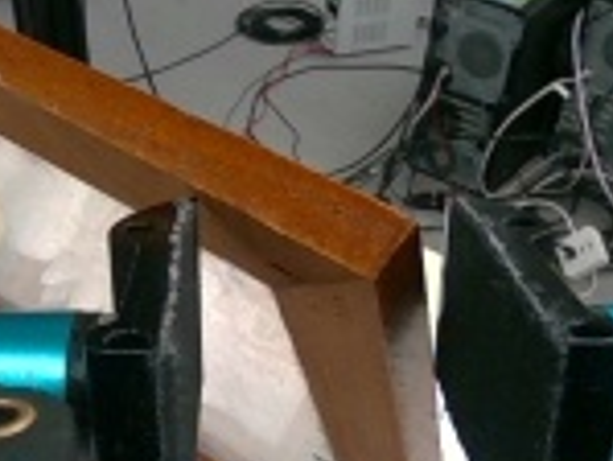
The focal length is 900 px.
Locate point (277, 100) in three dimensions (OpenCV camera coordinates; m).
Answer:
(-0.067, -0.277, 1.983)

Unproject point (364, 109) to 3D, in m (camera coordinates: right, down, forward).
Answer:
(0.119, -0.256, 1.972)

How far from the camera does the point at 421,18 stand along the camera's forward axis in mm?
2137

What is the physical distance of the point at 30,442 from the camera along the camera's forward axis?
6.8cm

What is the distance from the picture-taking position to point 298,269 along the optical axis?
0.12 metres

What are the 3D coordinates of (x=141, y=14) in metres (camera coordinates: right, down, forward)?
(-0.412, -0.529, 2.255)

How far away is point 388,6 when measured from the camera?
6.807ft

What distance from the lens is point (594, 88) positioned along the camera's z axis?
5.507ft

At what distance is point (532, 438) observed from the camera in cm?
8.8

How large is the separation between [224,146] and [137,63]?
1.97 metres

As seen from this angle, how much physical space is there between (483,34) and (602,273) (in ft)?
1.50

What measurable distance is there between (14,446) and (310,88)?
78.45 inches

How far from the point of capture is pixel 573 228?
160.4 centimetres

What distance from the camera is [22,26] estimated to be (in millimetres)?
1407

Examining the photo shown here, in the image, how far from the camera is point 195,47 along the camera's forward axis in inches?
84.31
